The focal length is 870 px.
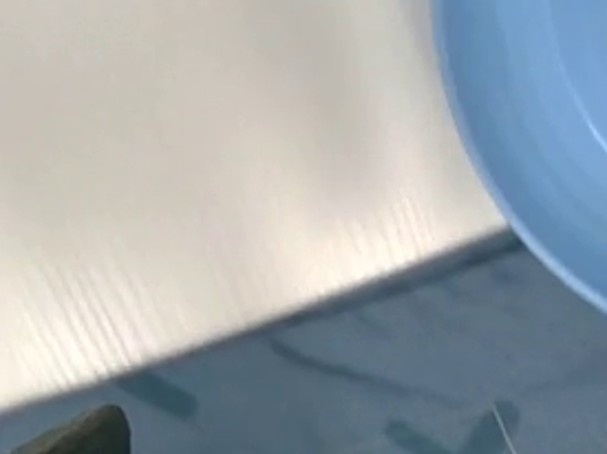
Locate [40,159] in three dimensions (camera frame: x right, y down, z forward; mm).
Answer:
(-79, -20, 275)

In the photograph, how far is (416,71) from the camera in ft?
0.806

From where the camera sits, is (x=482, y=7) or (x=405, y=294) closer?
(x=482, y=7)

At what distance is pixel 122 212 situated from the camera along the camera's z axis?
0.274 metres

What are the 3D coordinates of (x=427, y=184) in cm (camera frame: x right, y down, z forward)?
(3.6, -1.2, 25.2)

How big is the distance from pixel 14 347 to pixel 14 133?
0.071m

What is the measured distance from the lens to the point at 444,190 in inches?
9.91

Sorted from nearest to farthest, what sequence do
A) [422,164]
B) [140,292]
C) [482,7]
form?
[482,7] < [422,164] < [140,292]

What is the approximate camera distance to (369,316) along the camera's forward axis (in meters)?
0.264

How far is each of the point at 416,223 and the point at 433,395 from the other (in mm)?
55

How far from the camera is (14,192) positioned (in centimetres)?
27.9

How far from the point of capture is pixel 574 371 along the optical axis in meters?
0.255

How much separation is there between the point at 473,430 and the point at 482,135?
98 mm

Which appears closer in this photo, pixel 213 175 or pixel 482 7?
pixel 482 7

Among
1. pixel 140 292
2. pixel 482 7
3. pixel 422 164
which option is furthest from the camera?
pixel 140 292

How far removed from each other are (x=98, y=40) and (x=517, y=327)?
149 mm

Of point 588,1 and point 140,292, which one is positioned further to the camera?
point 140,292

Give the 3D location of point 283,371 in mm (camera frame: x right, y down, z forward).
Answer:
(-6, 46, 274)

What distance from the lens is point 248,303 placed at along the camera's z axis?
10.73 inches

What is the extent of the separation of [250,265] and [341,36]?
0.074m

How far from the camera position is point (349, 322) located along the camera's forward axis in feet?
0.871

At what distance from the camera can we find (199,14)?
25.5 centimetres

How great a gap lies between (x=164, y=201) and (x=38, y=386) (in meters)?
0.080
